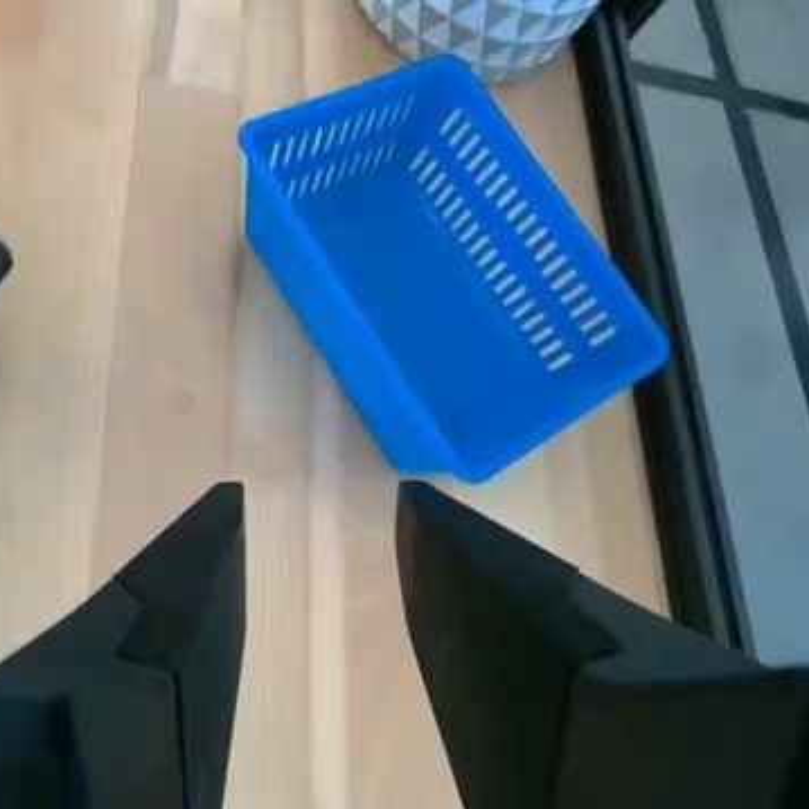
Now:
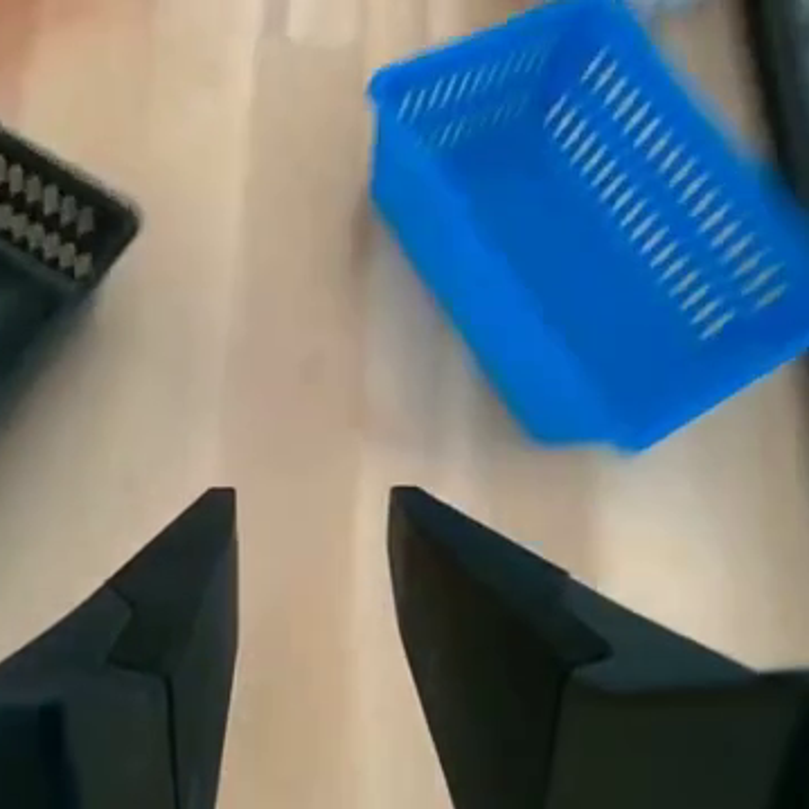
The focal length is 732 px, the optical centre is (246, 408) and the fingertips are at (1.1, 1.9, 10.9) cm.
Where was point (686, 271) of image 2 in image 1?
[532, 313]
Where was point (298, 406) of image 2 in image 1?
[175, 436]
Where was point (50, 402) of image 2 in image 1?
out of view
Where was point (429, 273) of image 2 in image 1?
[300, 312]
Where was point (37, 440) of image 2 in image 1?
out of view
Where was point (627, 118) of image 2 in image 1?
[478, 172]
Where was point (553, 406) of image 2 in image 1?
[409, 439]
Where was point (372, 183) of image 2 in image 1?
[246, 226]
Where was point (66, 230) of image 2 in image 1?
out of view
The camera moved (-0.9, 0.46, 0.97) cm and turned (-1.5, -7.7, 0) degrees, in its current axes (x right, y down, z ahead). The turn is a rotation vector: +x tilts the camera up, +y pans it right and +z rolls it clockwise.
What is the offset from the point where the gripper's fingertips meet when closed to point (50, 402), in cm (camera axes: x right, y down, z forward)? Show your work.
In image 1: out of view, so can't triangulate
Depth by eye ≈ 25.5 cm
Right of the camera = (x − centre x) × depth / focal length = (50 − 246) × 25.5 / 732 = -6.8 cm
Down from the camera = (y − centre y) × depth / focal length = (402 − 408) × 25.5 / 732 = -0.2 cm
Offset = (right, down, depth) − fingertips = (-6.8, -0.2, 25.5) − (1.1, 1.9, 10.9) = (-7.9, -2.1, 14.6) cm
Between the fingers? no
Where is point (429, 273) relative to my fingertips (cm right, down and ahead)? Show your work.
In image 1: (300, 312)
Lens distortion: small
With the camera's turn undone = (300, 312) rotated by (1.5, 7.7, 0) degrees = (401, 290)
Parallax in x = 401 − 429 = -28 px
Pixels from centre = 401 − 246 = 155 px
Depth = (focal length × move right − pixels from centre × move ahead) / parallax = (732 × (-0.9) − 155 × 0.97) / (-28) = (-658.8 − 150.35) / (-28) = -809.15 / (-28) = 28.9 cm
Right of the camera = (x − centre x) × depth / focal length = (429 − 246) × 28.9 / 732 = 7.2 cm
Down from the camera = (y − centre y) × depth / focal length = (273 − 408) × 28.9 / 732 = -5.3 cm
Offset = (right, down, depth) − fingertips = (7.2, -5.3, 28.9) − (1.1, 1.9, 10.9) = (6.1, -7.2, 18.0) cm
Between the fingers? no
